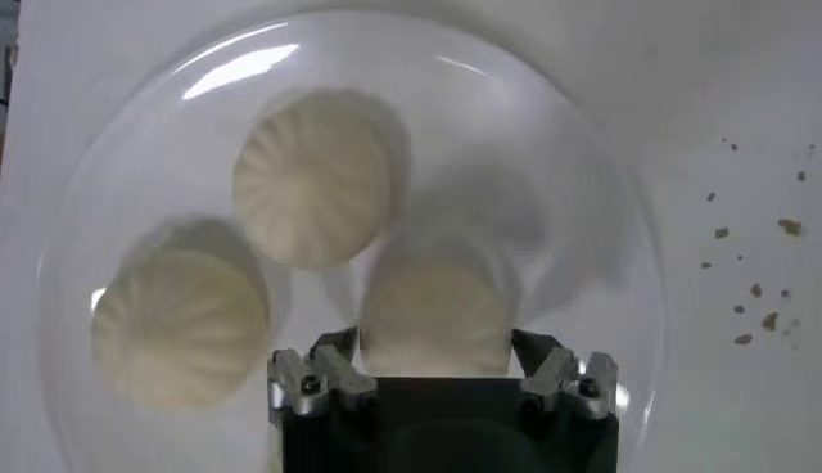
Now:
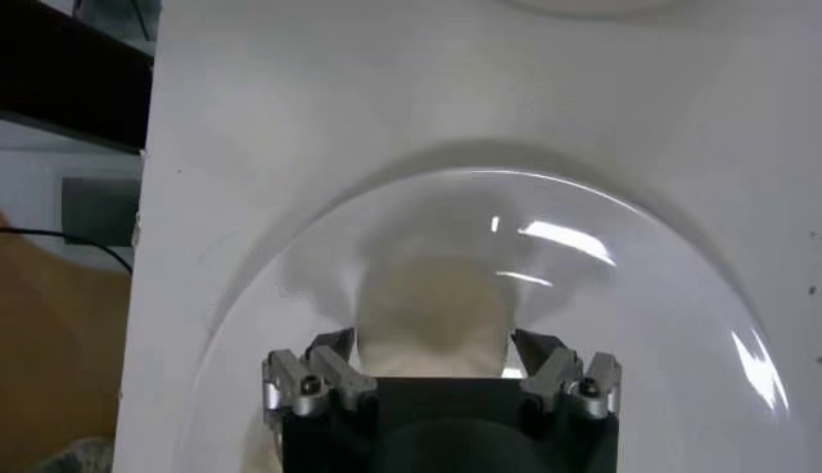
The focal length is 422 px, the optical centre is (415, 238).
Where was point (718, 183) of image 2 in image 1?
[639, 74]
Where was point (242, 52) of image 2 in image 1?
out of view
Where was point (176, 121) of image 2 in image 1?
out of view
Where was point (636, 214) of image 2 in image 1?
[540, 85]
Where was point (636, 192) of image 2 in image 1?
[553, 73]
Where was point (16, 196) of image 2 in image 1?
out of view
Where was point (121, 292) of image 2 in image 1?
hidden
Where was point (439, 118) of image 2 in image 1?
out of view
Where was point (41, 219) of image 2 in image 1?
out of view
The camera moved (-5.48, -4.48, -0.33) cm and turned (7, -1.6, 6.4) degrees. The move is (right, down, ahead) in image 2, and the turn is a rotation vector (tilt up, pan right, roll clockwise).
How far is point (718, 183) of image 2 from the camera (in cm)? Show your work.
Same point in image 1: (639, 74)
Lens distortion: small
Corrected for the turn = (639, 74) rotated by (-7, 1.6, -6.4) degrees = (628, 105)
Parallax in x = 628 − 718 = -90 px
Pixels from centre = 628 − 415 = 213 px
Depth = (focal length × move right − pixels from centre × move ahead) ÷ parallax = (422 × (-5.48) − 213 × (-0.33)) ÷ (-90) = (-2312.56 − (-70.29)) ÷ (-90) = -2242.27 ÷ (-90) = 24.9 cm
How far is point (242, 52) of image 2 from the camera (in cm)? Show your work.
Same point in image 1: out of view, so can't triangulate
Depth ≈ 25.4 cm
